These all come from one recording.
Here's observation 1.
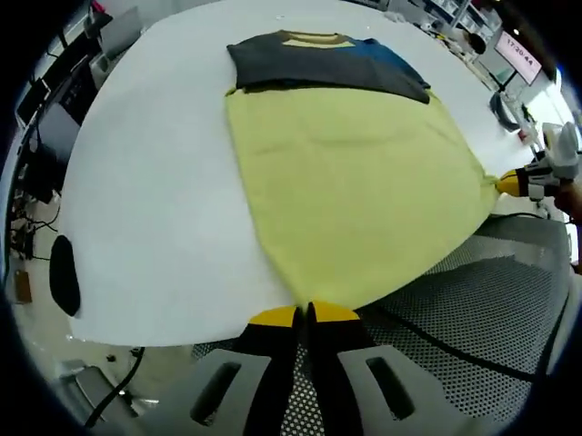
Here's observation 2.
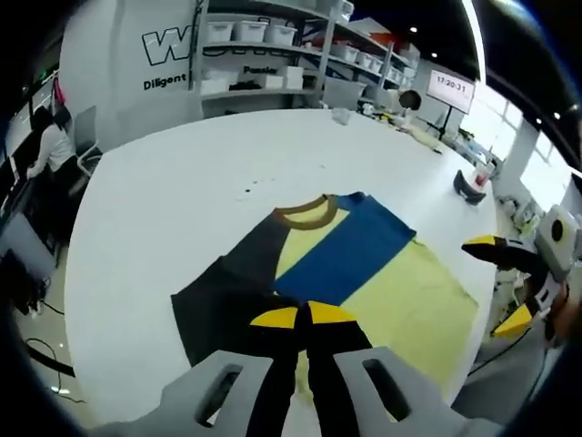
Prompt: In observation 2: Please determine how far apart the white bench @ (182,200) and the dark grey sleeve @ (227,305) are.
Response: ~0.251 meters

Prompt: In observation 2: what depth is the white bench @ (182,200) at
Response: ~0.353 meters

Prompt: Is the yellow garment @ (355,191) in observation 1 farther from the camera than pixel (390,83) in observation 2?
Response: No

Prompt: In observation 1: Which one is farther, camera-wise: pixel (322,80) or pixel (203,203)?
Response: Pixel (322,80)

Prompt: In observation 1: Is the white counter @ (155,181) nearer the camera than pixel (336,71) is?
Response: Yes

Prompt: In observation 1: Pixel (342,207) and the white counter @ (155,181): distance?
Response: ~0.176 meters

